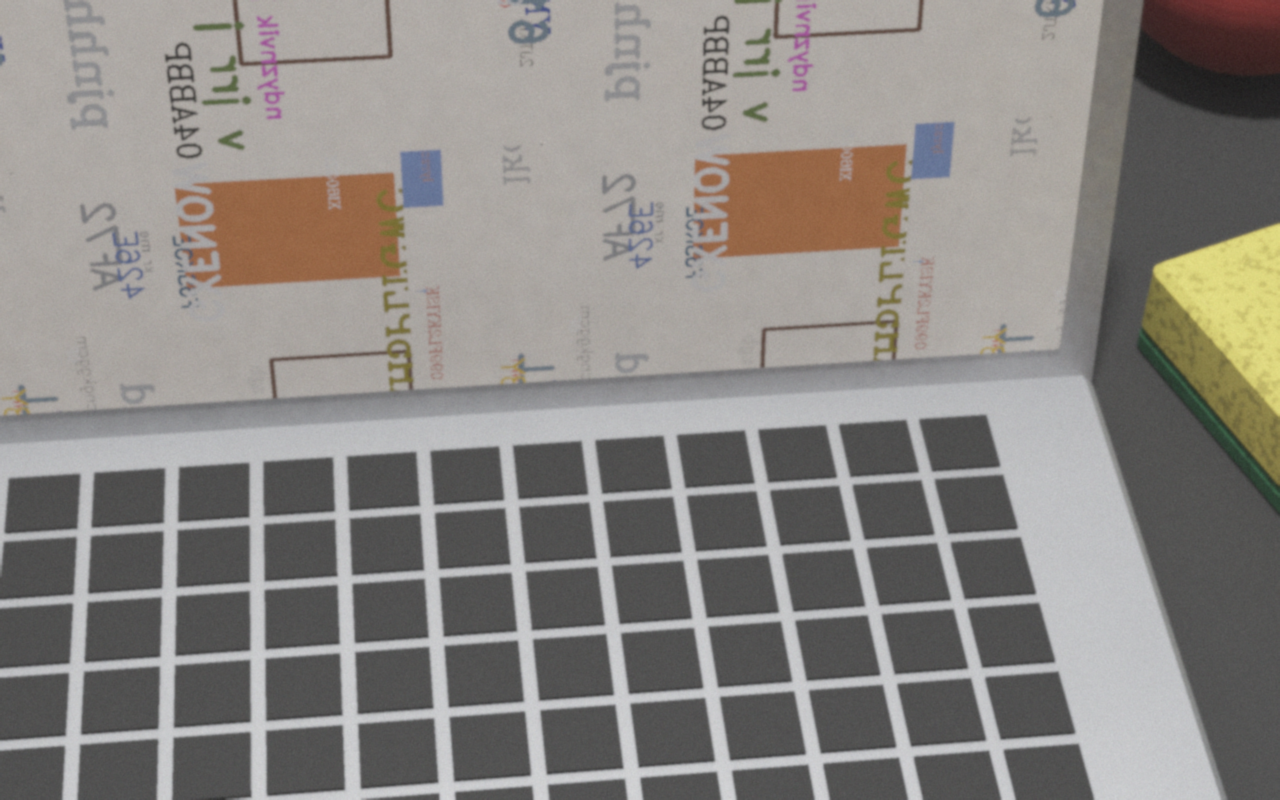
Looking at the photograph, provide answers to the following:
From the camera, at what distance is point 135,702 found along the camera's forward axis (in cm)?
53.4

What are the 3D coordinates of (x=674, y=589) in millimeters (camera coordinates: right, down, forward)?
(8, 41, 559)

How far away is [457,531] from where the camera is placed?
0.569m

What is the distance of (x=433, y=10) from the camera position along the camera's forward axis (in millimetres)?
532

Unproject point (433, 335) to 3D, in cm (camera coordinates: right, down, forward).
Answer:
(-4.7, -1.5, 58.0)

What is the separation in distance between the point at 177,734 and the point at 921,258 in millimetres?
197

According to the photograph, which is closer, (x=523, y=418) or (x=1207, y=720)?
(x=1207, y=720)

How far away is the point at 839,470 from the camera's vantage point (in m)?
0.586

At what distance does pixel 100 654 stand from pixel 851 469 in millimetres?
172

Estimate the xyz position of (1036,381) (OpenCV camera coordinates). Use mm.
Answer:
(94, -4, 607)

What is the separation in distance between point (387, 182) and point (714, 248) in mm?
75

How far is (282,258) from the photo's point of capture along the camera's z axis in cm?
56.4

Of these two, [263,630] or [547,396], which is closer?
[263,630]

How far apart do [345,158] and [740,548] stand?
0.122 m

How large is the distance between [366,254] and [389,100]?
0.129 feet

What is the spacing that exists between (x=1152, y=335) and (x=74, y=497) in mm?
259

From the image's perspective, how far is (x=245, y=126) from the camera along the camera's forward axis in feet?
1.781

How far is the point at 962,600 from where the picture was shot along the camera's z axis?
560 mm

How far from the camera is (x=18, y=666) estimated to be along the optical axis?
0.541 m

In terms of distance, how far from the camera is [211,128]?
1.779ft
